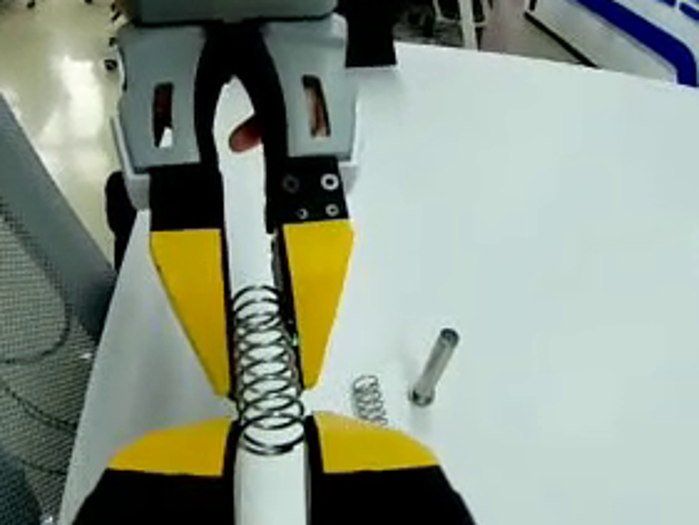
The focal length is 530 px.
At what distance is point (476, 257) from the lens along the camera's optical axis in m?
0.420

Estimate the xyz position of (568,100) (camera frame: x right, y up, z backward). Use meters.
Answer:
(0.334, 0.225, -0.711)

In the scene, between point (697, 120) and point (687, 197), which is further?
point (697, 120)

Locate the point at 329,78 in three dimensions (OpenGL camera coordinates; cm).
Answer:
(-0.6, 6.2, -17.0)

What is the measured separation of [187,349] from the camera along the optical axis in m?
0.313

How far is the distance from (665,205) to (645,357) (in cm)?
25.6

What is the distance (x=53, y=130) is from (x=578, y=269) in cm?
208.4

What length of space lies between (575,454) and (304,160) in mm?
257

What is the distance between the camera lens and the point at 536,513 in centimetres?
26.3

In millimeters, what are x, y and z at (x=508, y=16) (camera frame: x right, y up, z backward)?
(846, 1198, -2366)

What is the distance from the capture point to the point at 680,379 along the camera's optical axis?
0.343m

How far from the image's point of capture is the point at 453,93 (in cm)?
66.4

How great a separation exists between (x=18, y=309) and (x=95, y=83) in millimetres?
2355

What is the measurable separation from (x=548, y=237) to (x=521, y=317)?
0.111 m

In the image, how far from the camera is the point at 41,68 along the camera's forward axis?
227.7 centimetres

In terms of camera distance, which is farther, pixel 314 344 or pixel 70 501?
pixel 70 501

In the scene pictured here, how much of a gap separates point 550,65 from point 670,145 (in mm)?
268

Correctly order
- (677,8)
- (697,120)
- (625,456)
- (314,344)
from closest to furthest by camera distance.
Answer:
(314,344), (625,456), (697,120), (677,8)

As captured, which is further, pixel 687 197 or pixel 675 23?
pixel 675 23

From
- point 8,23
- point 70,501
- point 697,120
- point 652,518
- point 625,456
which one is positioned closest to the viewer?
point 70,501

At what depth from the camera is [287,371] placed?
141mm

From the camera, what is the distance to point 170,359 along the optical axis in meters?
0.306

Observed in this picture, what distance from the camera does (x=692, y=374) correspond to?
34.8 cm
